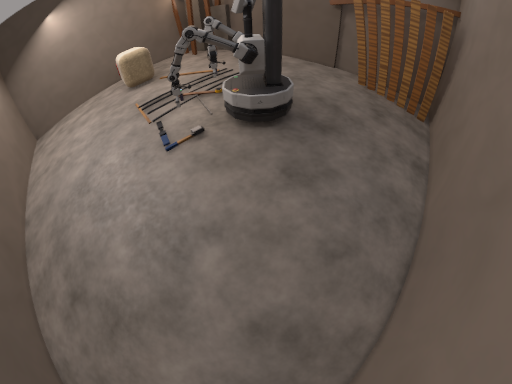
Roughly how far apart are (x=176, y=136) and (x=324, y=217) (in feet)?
3.920

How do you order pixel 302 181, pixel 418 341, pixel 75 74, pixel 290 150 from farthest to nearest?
pixel 75 74 → pixel 290 150 → pixel 302 181 → pixel 418 341

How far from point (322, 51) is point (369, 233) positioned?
2.775 meters

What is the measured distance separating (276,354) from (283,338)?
0.238 feet

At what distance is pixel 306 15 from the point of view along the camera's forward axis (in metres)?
2.028

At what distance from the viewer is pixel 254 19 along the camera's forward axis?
2.552 meters

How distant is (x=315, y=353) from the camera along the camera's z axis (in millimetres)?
563

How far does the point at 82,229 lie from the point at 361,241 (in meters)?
1.626

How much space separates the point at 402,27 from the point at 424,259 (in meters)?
2.178

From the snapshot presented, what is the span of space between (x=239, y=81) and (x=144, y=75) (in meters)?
1.970

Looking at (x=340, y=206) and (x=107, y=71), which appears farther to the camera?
(x=107, y=71)

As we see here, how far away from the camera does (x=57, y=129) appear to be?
78.12 inches

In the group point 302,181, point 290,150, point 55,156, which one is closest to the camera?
point 302,181

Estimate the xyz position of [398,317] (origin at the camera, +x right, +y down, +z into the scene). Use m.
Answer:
(0.578, 0.509, 0.541)

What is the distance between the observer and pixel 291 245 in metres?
0.859

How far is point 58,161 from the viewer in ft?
4.602

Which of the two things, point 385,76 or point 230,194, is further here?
point 385,76

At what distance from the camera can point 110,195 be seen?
3.519 ft

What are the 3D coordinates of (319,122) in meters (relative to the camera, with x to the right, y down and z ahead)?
(0.502, -0.550, 1.447)

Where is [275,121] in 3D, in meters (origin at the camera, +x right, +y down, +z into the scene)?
(0.150, -0.544, 1.458)

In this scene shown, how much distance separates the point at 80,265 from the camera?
76.8 centimetres

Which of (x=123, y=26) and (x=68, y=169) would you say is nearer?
(x=68, y=169)

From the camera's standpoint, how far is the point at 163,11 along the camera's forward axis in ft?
8.358
